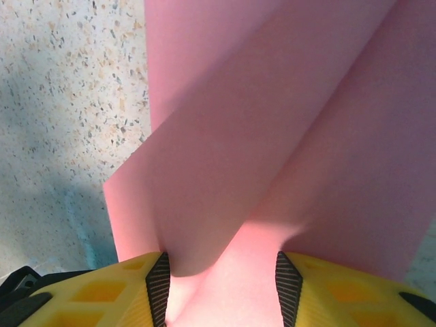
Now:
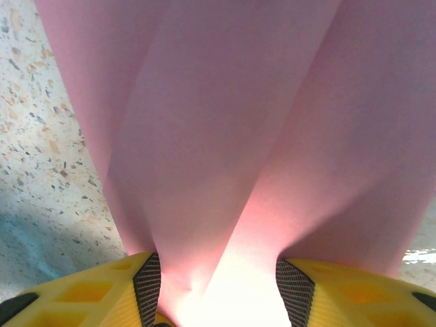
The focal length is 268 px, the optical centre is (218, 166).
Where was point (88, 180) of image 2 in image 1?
[140, 138]
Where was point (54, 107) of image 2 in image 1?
[131, 70]
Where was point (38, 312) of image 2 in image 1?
on the gripper
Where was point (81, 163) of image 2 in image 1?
[138, 122]
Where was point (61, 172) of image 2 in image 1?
[121, 128]
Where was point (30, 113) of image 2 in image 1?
[113, 74]
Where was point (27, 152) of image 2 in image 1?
[102, 108]
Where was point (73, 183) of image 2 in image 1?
[127, 139]
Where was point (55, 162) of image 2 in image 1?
[119, 118]
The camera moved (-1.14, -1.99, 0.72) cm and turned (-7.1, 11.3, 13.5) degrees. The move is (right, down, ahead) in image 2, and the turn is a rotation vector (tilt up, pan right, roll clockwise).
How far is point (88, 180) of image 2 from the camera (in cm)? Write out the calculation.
In image 1: (140, 138)
Lens distortion: small
Without the rotation = (140, 138) rotated by (7.1, -11.3, -13.5) degrees = (68, 128)
Parallax in y = 128 - 180 = -52 px
Pixels from centre = 128 - 166 = -38 px
Depth = (focal length * move down - pixels from centre * move ahead) / parallax = (268 * (-1.99) - (-38) * 0.72) / (-52) = (-533.32 - (-27.36)) / (-52) = -505.96 / (-52) = 9.7 cm
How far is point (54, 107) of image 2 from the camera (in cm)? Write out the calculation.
In image 1: (131, 70)
Lens distortion: small
Without the rotation = (131, 70) rotated by (7.1, -11.3, -13.5) degrees = (33, 53)
Parallax in y = 53 - 107 = -54 px
Pixels from centre = 53 - 166 = -113 px
Depth = (focal length * move down - pixels from centre * move ahead) / parallax = (268 * (-1.99) - (-113) * 0.72) / (-54) = (-533.32 - (-81.36)) / (-54) = -451.96 / (-54) = 8.4 cm
